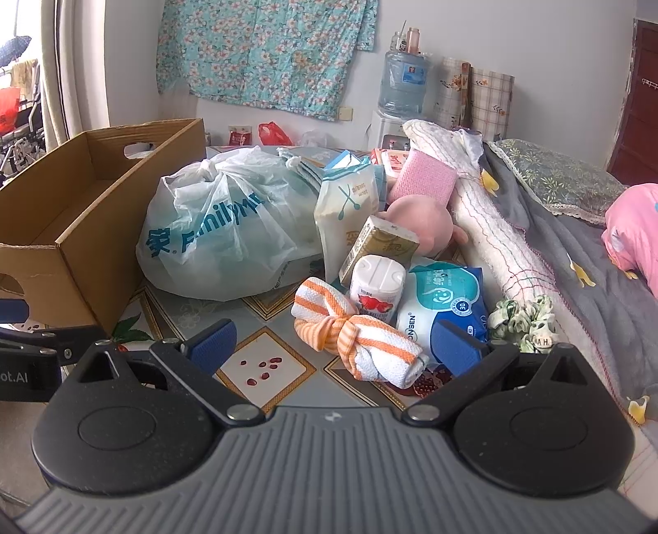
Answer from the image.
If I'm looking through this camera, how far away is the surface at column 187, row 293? 27.2 cm.
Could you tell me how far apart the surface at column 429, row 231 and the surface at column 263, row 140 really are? 164.1 cm.
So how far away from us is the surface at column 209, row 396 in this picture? 6.1 cm.
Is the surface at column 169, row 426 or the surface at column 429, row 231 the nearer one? The surface at column 169, row 426.
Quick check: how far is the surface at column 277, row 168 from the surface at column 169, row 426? 31.5 cm.
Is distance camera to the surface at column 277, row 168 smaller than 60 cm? Yes.
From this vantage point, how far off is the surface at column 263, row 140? 174.4 cm.
